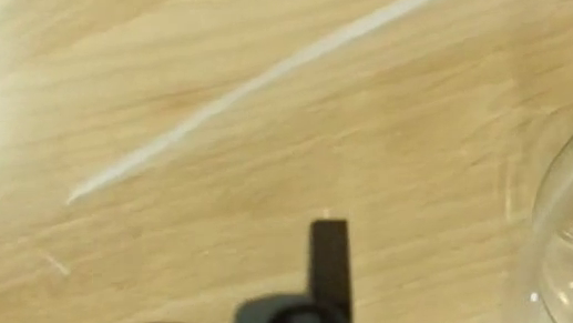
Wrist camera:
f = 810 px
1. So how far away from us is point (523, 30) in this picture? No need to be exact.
24 centimeters
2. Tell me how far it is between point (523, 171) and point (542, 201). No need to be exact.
1 centimeter
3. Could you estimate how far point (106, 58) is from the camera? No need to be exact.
26 centimeters
